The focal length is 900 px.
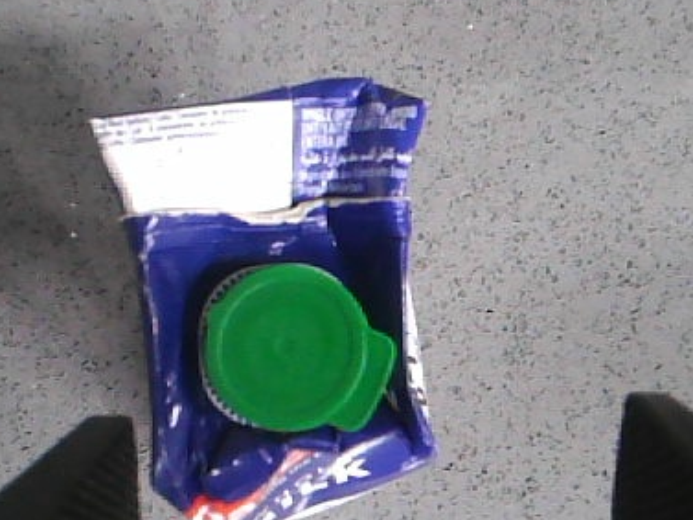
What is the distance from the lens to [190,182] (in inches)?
6.88

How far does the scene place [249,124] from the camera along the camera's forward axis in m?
0.178

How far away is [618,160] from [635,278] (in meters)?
0.053

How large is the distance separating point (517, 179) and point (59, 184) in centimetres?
19.1

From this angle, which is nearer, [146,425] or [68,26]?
[146,425]

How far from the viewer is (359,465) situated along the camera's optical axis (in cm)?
19.3

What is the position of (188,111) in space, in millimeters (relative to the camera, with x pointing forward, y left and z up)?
(177, 31, 29)

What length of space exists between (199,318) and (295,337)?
2.0 centimetres

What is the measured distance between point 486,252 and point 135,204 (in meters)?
0.229

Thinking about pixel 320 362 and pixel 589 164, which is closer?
pixel 320 362

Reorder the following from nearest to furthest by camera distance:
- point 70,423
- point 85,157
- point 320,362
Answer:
point 320,362
point 70,423
point 85,157

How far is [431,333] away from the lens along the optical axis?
1.207ft

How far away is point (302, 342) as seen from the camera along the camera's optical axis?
0.566 ft

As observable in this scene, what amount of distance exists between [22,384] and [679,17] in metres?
0.325

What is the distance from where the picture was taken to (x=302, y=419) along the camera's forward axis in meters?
0.171

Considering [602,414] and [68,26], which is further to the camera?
[68,26]

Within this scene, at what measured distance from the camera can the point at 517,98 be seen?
39.7 centimetres

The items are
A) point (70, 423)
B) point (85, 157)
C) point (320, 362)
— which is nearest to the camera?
point (320, 362)

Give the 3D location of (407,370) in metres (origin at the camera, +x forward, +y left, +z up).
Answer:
(0.179, -0.012, -0.022)

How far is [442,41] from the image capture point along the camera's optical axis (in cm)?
40.2

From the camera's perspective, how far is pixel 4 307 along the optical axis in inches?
14.33

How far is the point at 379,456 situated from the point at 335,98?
0.075 meters

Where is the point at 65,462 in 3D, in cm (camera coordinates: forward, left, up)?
(9.9, 3.0, -2.1)
